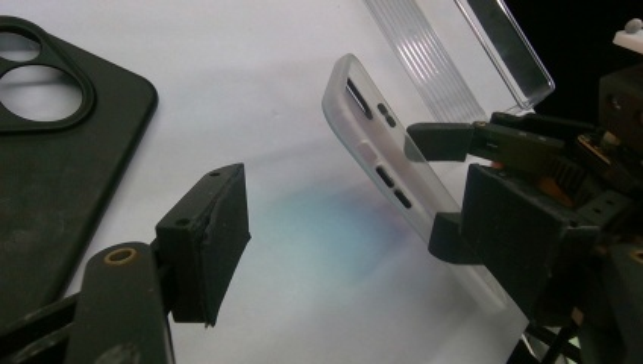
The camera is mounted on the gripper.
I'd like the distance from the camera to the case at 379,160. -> That's 12.9 centimeters.
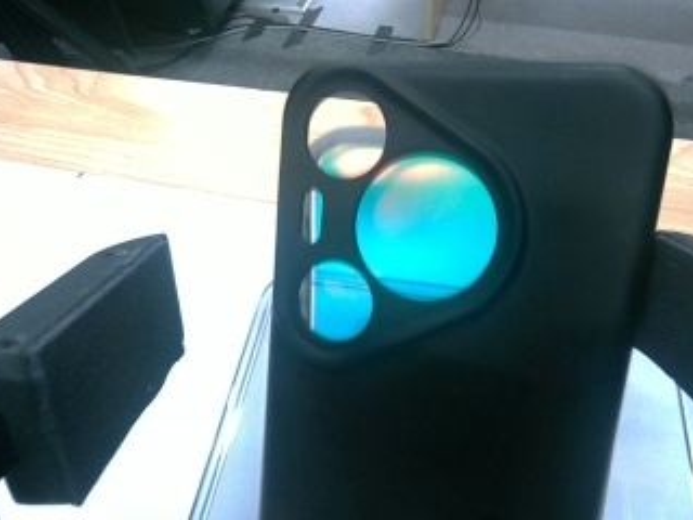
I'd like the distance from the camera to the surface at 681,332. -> That's 7.6 centimeters.
